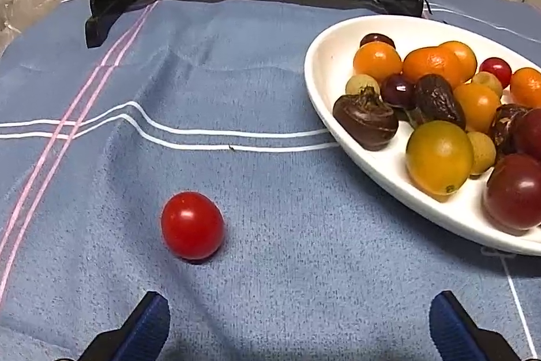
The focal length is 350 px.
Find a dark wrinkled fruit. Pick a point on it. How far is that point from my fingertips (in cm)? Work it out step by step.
Where the fingertips would meet: at (297, 293), depth ≈ 13.1 cm
Dark wrinkled fruit: at (364, 115), depth ≈ 18.7 cm
Forward = object depth - fingertip depth = 18.7 - 13.1 = 5.6 cm
Right of the fingertips ≈ 3.7 cm
Down from the fingertips ≈ -8.1 cm
Distance = sqrt(forward^2 + right^2 + down^2) = sqrt(5.6^2 + 3.7^2 + (-8.1)^2) = 10.5 cm
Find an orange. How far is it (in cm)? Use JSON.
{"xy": [531, 89], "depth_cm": 23.4}
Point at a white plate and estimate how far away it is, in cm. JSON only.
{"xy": [329, 58], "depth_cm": 23.9}
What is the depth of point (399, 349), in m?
0.14
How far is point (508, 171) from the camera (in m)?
0.16
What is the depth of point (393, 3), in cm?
36.4
